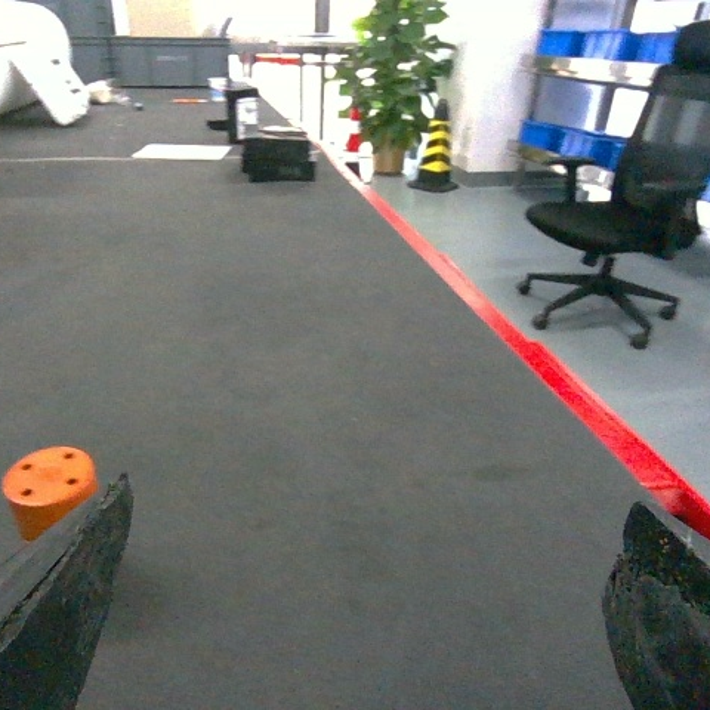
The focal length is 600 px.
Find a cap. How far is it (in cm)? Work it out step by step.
Pixel: (52, 490)
Opposite edges: (12, 510), (88, 453)
Size in pixels = √((88 − 12)² + (510 − 453)²) = 95 px
Real size ≈ 4.8 cm
Depth = focal length × real size ÷ size in pixels = 600 × 4.8 ÷ 95 = 30.3 cm
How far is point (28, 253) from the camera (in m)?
0.84
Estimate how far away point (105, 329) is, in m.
0.64
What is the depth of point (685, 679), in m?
0.08
